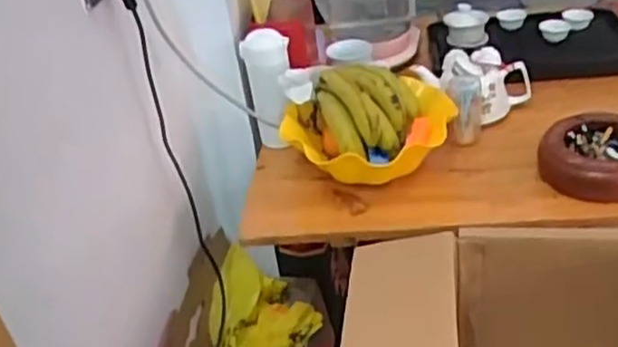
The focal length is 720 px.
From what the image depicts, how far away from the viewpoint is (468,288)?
0.936 metres

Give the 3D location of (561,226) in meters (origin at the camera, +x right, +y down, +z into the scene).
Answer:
(0.326, 0.068, 0.899)

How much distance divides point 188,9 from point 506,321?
62.6 centimetres

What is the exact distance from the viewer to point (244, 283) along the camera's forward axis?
3.856 ft

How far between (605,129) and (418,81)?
28.7cm

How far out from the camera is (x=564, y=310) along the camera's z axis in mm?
920

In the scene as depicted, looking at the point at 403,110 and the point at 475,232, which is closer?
the point at 475,232

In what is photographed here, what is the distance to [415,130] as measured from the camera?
3.413 feet

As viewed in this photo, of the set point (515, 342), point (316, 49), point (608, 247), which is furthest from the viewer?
point (316, 49)

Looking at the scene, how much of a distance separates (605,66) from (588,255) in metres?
0.556

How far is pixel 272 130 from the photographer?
3.529 feet

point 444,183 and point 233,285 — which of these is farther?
point 233,285

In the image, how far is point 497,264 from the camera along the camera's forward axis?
0.895 m

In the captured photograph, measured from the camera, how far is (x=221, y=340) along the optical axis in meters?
1.146

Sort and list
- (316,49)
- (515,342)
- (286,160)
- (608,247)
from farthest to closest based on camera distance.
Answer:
(316,49) → (286,160) → (515,342) → (608,247)

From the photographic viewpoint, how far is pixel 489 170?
1.028m

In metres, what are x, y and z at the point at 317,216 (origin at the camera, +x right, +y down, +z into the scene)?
(0.013, 0.057, 0.957)

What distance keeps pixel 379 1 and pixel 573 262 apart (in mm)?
624

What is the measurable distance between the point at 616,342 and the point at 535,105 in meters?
0.415

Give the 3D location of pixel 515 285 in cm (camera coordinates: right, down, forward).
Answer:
(27.0, 14.6, 91.1)

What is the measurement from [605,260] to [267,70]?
1.729ft

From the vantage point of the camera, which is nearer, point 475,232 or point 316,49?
point 475,232

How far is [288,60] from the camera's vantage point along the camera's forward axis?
107.8 centimetres
